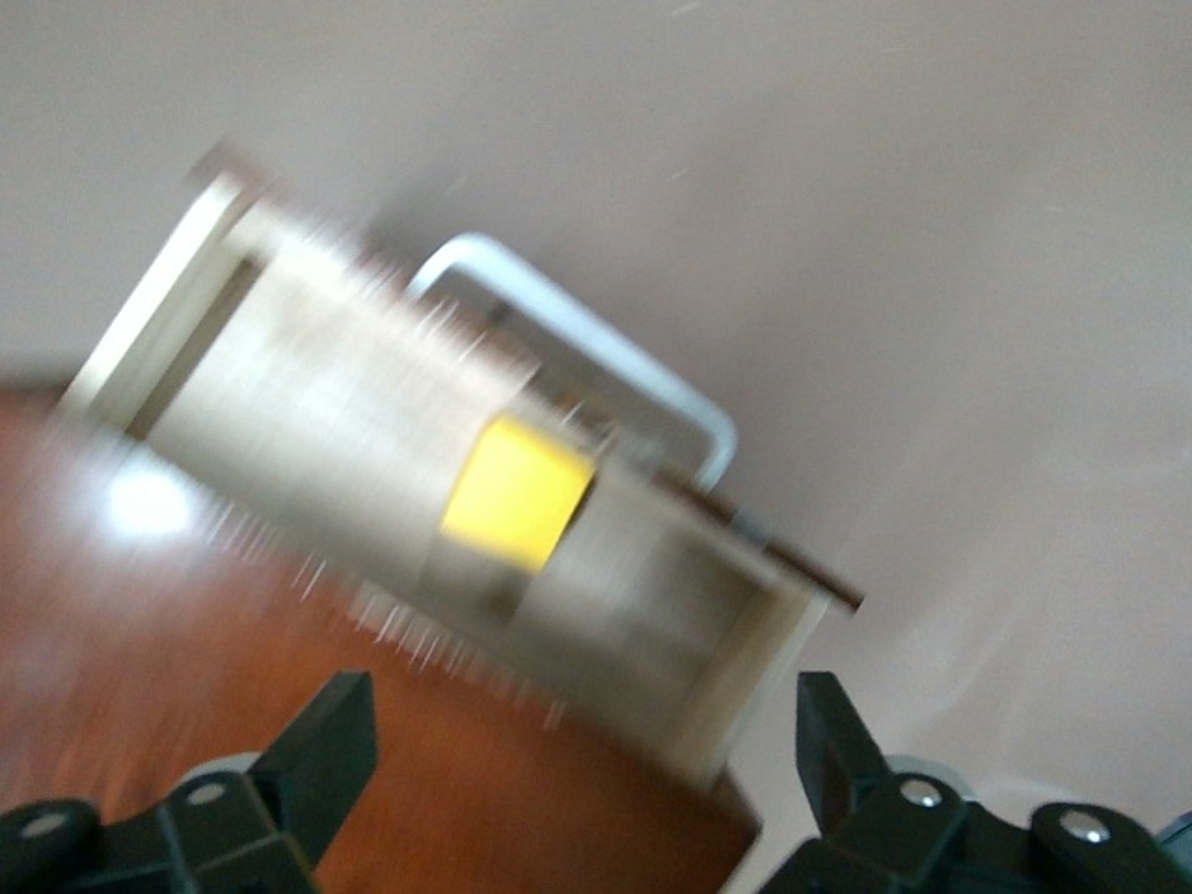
Estimate the yellow block at pixel (524, 483)'s real width, not how big it looks in the image.
Answer: 2.1 in
What depth does the camera see the yellow block at pixel (524, 483) at?
Answer: 12.8 in
